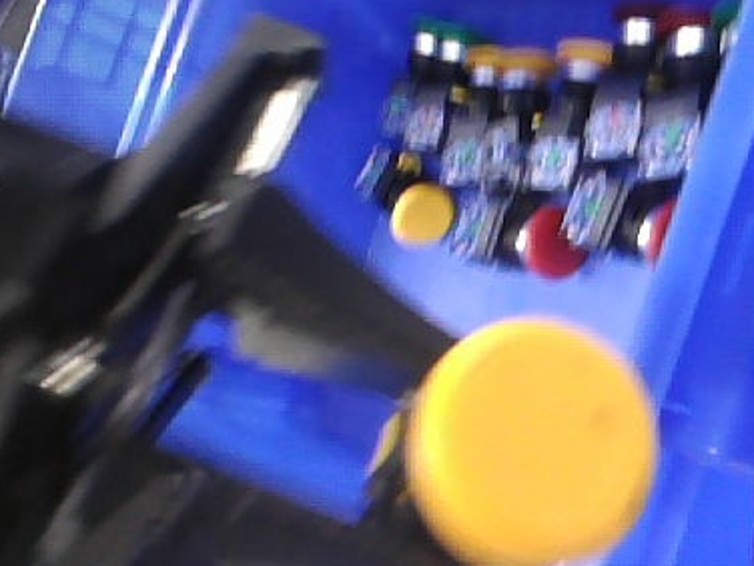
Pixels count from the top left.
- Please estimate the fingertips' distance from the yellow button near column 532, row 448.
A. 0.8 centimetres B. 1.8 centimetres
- B. 1.8 centimetres
